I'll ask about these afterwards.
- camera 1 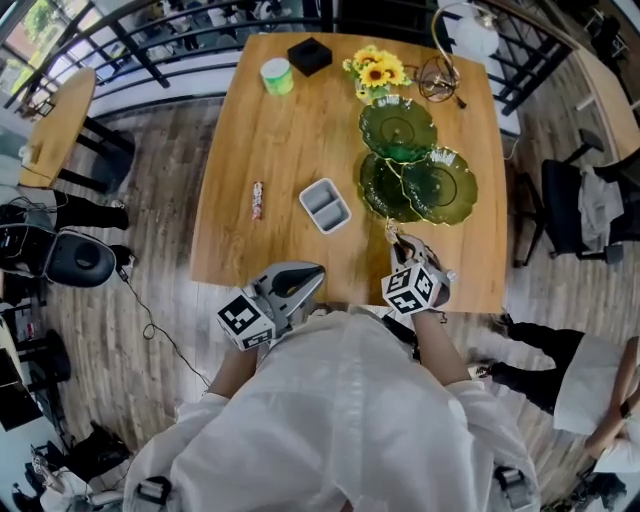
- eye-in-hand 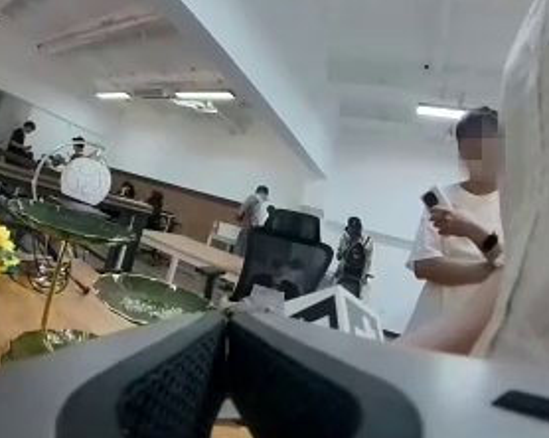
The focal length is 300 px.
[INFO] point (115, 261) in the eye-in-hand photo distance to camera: 5.3 feet.
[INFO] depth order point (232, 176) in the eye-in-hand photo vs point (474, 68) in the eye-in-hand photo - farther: Point (232, 176) in the eye-in-hand photo.
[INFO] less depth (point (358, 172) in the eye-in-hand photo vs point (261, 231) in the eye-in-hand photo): Point (261, 231) in the eye-in-hand photo.
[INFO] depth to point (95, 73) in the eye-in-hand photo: 16.4 feet.
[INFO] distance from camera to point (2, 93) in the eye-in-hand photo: 12.5 feet.
